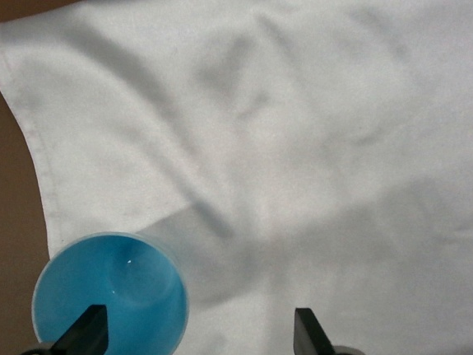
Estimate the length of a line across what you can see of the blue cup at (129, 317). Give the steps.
Physical span ~ 8.2 cm
Endpoints: (51, 260), (174, 350)
Apparent span = sqrt((174 - 51)**2 + (350 - 260)**2) = 152 px
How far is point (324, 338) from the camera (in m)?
0.121
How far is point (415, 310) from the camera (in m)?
0.232
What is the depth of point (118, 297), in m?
0.237
